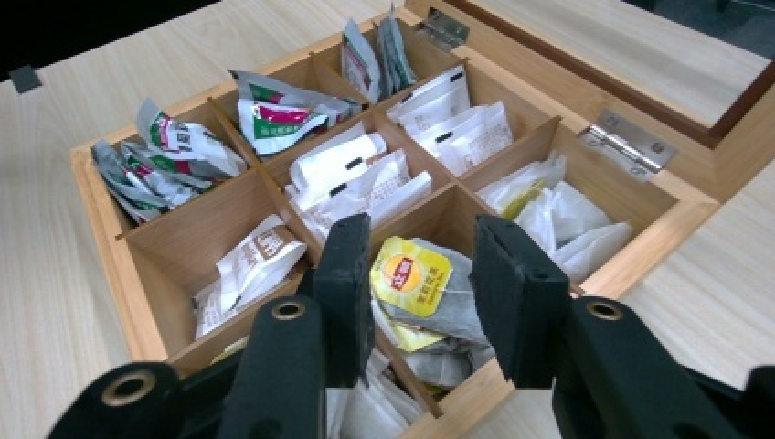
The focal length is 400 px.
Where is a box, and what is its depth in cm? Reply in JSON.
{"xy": [159, 255], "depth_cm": 19.7}
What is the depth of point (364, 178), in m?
0.20
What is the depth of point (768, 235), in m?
0.24
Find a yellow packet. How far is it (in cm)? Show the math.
Position in the image: (410, 273)
Edges: (396, 305), (421, 248)
Apparent size = sqrt((421 - 396)^2 + (305 - 248)^2) = 62 px
True size: about 2.7 cm
Distance = focal length * true size / apparent size = 400 * 2.7 / 62 = 17.4 cm
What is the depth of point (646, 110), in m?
0.18
